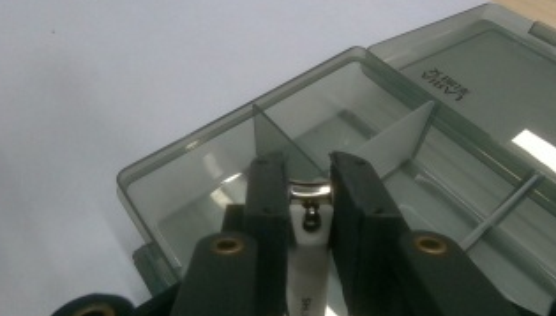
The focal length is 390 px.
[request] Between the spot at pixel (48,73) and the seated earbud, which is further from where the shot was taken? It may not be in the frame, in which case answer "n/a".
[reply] n/a
